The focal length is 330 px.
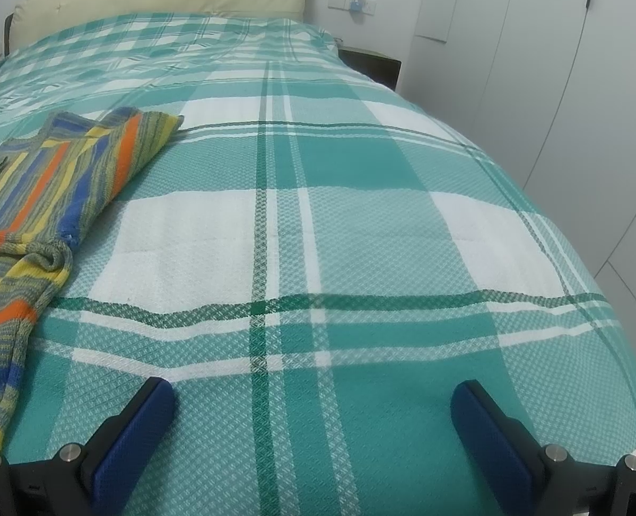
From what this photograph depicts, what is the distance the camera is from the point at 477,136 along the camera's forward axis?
1.121 m

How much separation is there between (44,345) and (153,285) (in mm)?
53

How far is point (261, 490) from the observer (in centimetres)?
7.0

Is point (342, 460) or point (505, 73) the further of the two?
point (505, 73)

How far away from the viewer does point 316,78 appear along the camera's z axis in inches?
14.77

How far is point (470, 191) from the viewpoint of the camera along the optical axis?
0.199 m

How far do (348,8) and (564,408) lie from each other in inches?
74.36

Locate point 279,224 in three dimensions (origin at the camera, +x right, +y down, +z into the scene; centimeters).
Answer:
(-1.8, -1.6, 15.0)

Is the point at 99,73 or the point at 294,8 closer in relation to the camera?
the point at 99,73

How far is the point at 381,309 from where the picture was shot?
121mm

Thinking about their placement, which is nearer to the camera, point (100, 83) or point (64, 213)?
point (64, 213)

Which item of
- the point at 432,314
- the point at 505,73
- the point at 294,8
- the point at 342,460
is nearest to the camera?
the point at 342,460

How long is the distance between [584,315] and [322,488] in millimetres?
166

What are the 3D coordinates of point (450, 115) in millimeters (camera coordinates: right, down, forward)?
(591, -653, 1275)

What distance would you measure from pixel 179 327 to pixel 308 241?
6.7cm

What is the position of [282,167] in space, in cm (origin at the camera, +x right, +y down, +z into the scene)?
(-2.1, -5.4, 18.9)

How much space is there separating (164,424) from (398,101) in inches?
14.46

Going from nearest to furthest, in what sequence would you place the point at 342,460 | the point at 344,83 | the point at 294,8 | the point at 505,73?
the point at 342,460, the point at 344,83, the point at 505,73, the point at 294,8

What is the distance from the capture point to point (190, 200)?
6.28 inches

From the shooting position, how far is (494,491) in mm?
60

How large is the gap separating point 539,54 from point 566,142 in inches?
13.18

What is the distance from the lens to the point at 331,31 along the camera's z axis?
4.696 feet

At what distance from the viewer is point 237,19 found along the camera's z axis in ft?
3.500
